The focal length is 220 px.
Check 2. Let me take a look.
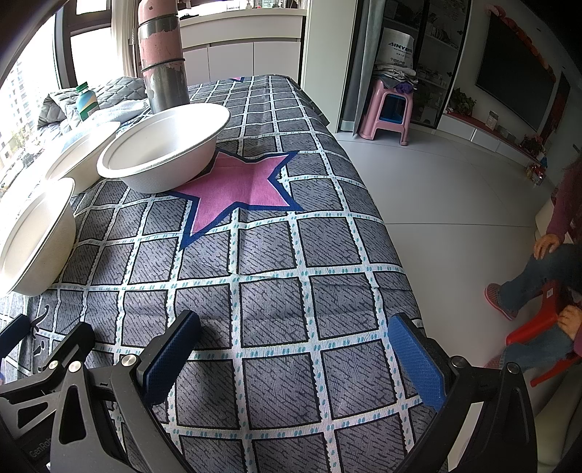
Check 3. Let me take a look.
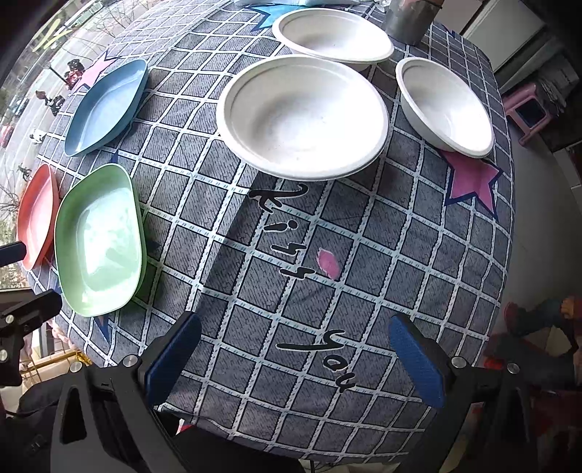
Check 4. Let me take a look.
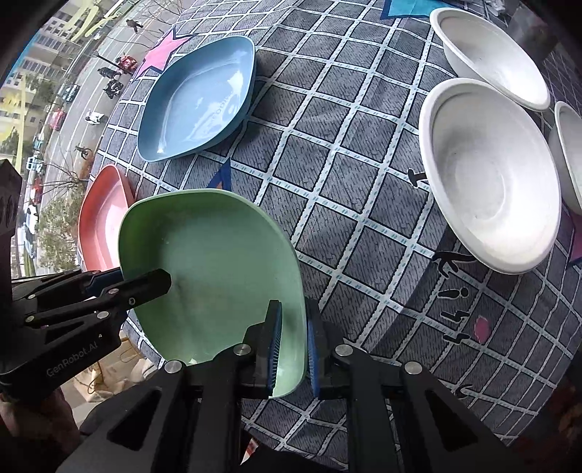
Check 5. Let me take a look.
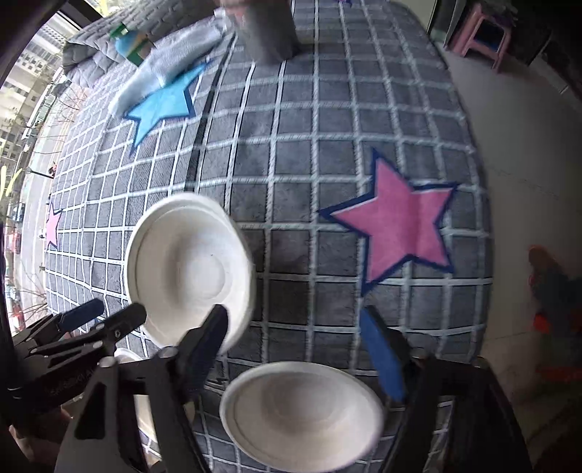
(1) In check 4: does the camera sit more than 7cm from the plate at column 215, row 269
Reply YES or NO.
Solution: YES.
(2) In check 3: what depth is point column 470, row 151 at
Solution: I'd estimate 18cm.
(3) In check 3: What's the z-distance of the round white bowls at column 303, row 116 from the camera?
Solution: Its depth is about 23cm.
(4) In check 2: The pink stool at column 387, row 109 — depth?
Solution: It's about 177cm away.
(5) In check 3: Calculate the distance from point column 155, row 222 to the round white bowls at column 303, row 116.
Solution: ~21cm
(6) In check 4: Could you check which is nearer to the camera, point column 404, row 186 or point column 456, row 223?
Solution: Point column 456, row 223 sits closer.
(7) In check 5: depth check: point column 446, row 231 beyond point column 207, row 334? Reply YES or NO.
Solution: YES.
